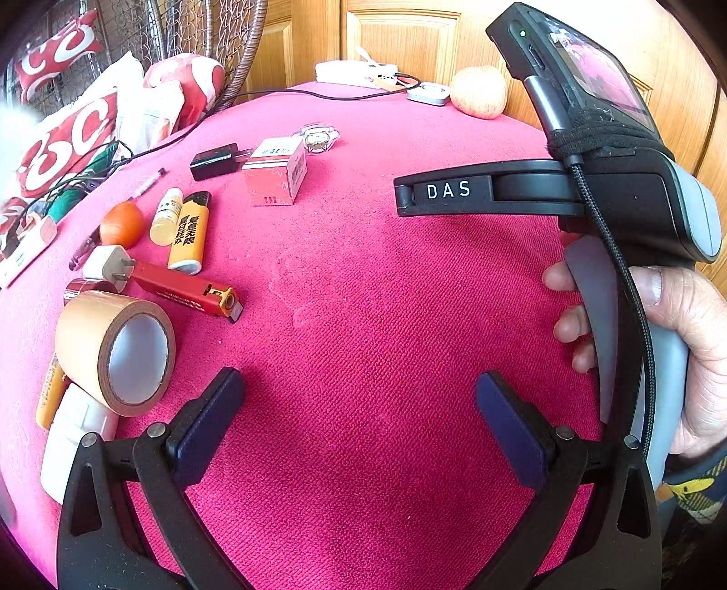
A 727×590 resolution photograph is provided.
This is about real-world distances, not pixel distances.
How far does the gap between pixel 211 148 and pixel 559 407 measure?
38.1 cm

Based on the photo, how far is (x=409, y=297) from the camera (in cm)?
13.9

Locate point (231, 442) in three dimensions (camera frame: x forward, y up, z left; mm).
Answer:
(96, -60, 53)

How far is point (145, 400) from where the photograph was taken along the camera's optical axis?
0.090m

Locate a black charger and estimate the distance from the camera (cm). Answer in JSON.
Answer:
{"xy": [214, 160], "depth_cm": 19.9}

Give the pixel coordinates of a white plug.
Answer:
(107, 266)

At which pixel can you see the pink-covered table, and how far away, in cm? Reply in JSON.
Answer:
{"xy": [364, 318], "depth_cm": 13.2}

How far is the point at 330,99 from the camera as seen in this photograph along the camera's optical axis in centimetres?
34.0

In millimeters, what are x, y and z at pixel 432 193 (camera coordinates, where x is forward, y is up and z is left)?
(110, 44, -31)

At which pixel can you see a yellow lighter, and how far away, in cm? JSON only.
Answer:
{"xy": [189, 236], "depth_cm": 14.8}

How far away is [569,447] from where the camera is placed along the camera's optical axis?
53 mm

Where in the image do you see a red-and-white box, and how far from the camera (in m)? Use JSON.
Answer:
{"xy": [275, 173], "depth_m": 0.162}

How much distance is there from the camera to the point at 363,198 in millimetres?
187

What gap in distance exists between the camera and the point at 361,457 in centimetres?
9.5

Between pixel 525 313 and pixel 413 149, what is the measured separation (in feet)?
0.601

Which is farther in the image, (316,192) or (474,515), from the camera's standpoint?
(316,192)

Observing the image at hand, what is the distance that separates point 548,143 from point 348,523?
0.155 meters

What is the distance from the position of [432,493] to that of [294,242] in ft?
0.485

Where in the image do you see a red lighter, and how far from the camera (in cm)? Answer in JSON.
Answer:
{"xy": [186, 291], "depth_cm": 11.9}

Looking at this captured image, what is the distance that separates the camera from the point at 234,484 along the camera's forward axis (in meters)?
0.085

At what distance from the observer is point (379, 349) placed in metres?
0.123

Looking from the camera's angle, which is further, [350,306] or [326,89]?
[326,89]
